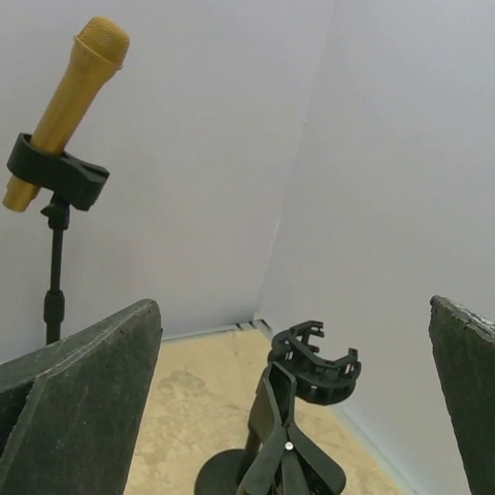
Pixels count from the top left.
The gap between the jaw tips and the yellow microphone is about 414 millimetres.
